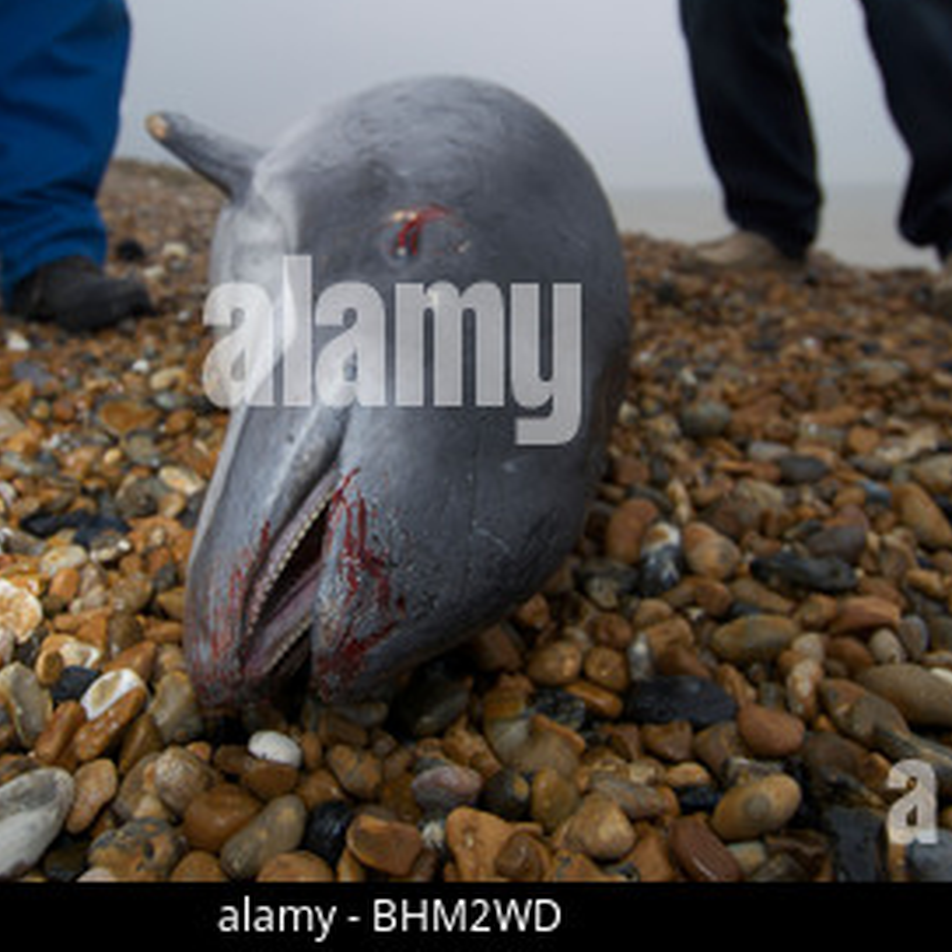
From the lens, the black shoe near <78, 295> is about 44 inches away.
